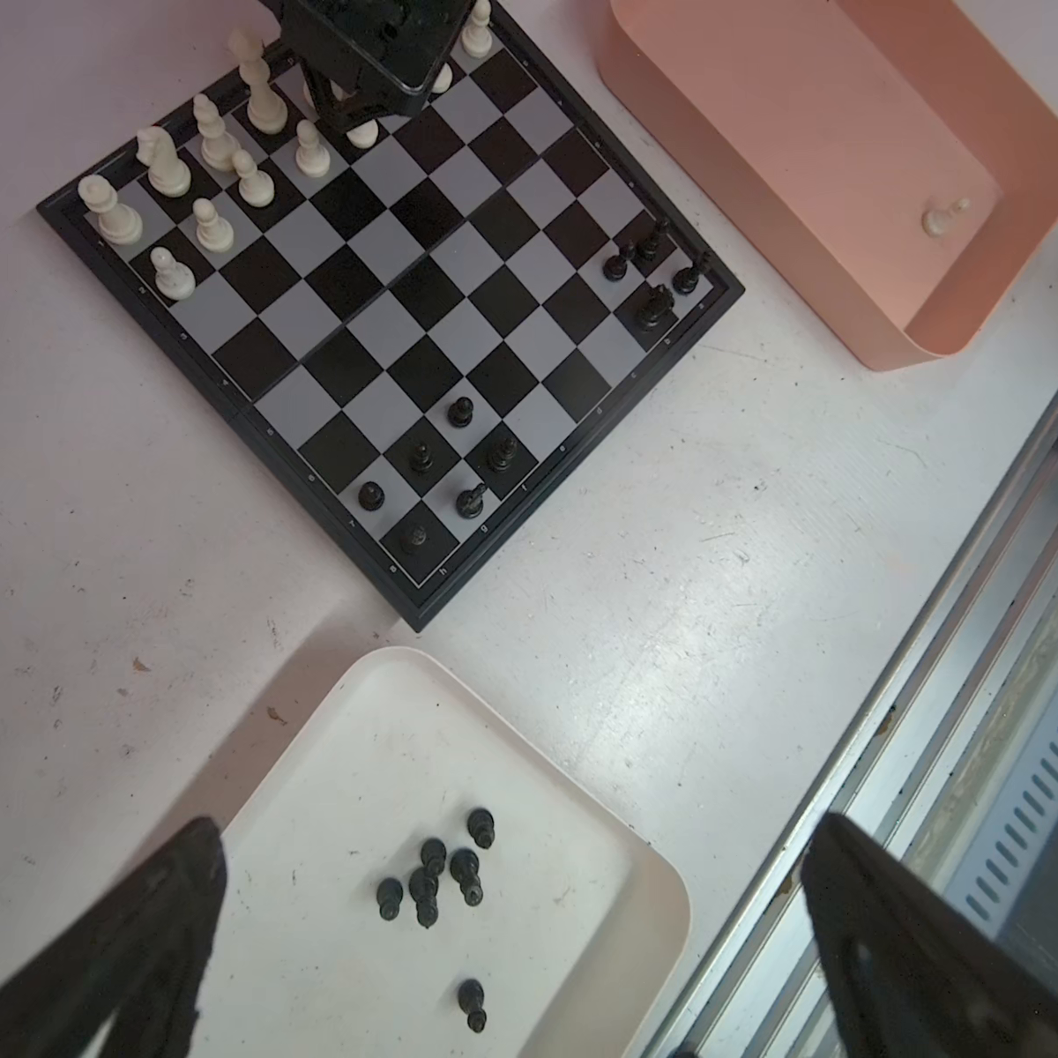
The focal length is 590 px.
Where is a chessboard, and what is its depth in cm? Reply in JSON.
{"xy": [409, 288], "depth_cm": 29.4}
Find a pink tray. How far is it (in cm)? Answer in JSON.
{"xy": [844, 115], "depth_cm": 37.9}
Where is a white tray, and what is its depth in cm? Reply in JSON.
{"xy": [326, 979], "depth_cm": 26.5}
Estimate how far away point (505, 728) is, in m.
0.28
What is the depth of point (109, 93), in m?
0.30
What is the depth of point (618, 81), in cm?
34.2
